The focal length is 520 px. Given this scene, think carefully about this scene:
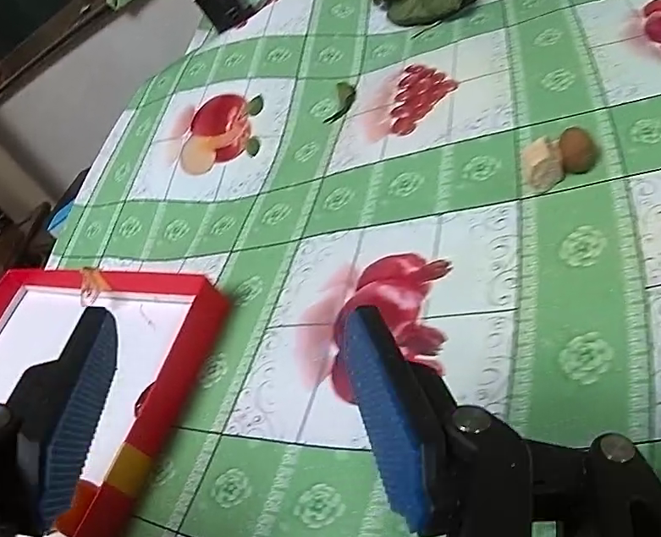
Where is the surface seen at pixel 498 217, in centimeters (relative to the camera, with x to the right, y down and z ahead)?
(8.7, -2.3, 25.9)

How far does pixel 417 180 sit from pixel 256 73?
231 mm

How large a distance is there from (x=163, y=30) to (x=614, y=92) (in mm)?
1468

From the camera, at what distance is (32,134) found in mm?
1823

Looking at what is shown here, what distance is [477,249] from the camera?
0.254 m

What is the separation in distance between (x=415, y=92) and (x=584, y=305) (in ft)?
0.737

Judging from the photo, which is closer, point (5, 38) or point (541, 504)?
point (541, 504)

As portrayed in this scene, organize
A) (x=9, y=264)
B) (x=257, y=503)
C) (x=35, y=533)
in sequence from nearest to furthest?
(x=35, y=533) → (x=257, y=503) → (x=9, y=264)

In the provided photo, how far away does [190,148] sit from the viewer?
1.438 ft

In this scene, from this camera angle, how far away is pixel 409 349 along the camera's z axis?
236mm

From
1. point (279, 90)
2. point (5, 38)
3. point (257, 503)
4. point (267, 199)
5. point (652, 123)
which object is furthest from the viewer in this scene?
point (5, 38)

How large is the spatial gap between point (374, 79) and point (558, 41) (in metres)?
0.162

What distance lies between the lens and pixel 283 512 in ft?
0.684

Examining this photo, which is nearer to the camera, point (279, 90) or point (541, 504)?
point (541, 504)

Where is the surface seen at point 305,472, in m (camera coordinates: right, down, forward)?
(-0.008, 0.090, 0.218)

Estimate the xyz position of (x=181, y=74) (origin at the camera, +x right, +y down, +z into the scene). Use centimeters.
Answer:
(-15.3, -20.2, 50.3)

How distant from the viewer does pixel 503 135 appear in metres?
0.294

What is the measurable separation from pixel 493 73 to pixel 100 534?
1.206 feet

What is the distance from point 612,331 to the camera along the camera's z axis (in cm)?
19.0

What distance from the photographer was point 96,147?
1825 mm

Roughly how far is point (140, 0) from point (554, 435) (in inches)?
62.13

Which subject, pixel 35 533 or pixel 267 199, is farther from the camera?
pixel 267 199

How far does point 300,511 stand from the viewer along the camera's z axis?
0.206 metres
